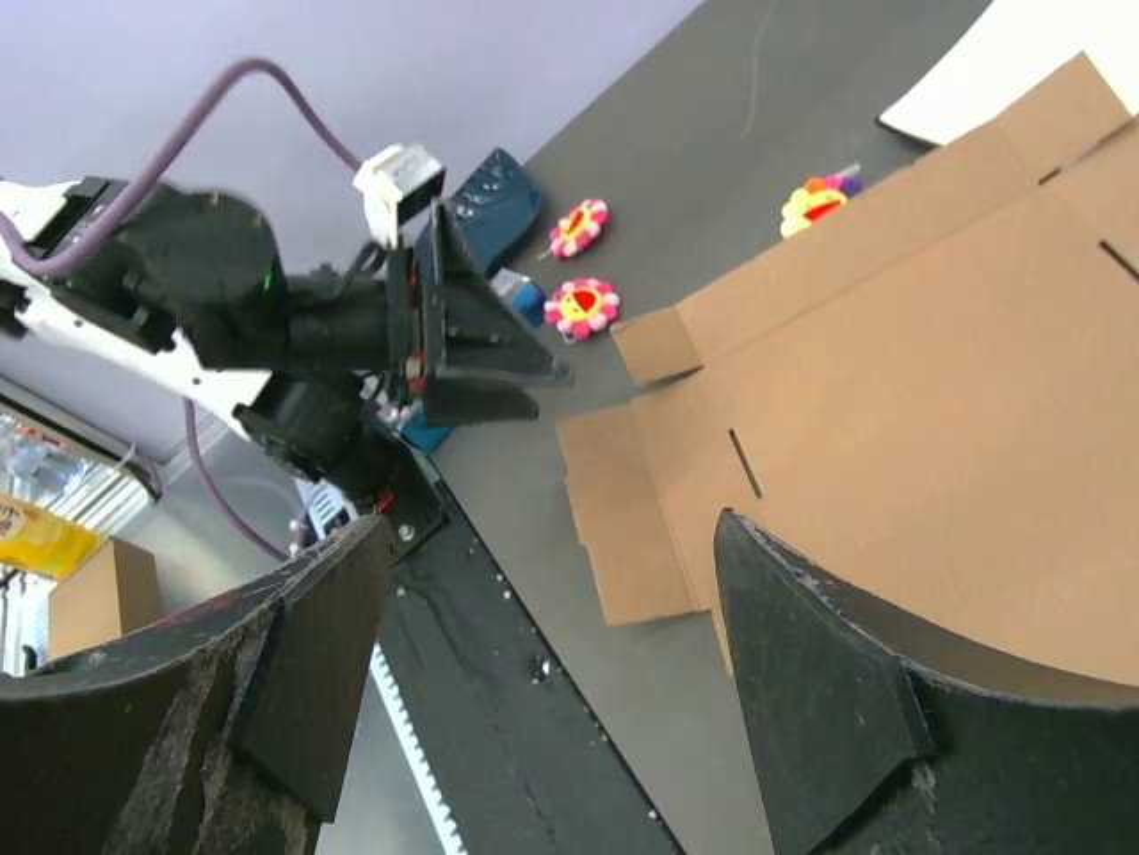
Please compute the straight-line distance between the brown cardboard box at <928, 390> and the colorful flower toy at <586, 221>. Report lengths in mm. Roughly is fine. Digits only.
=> 358
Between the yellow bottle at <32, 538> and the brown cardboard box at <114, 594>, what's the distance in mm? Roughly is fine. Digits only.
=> 175
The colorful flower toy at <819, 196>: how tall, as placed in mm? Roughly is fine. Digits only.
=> 20
